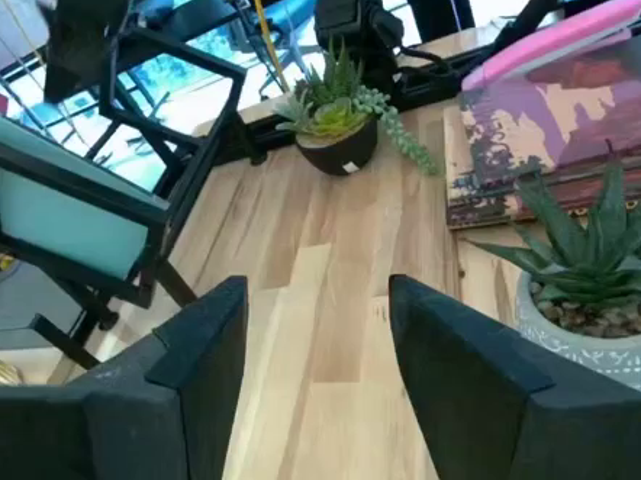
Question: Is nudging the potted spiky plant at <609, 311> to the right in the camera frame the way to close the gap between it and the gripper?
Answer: no

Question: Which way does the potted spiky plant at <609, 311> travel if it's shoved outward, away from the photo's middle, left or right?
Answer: right

